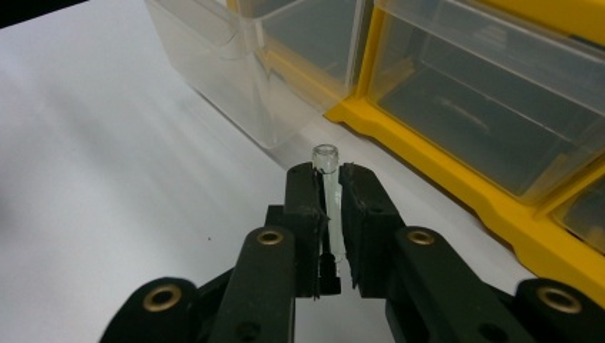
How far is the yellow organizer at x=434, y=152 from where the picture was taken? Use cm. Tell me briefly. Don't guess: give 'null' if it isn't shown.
Roughly 18.2 cm from the viewpoint.
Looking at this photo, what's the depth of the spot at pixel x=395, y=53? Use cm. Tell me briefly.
16.9 cm from the camera.
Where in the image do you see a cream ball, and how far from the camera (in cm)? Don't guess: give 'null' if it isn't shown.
null
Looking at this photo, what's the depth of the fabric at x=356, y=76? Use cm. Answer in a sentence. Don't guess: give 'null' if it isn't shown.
null
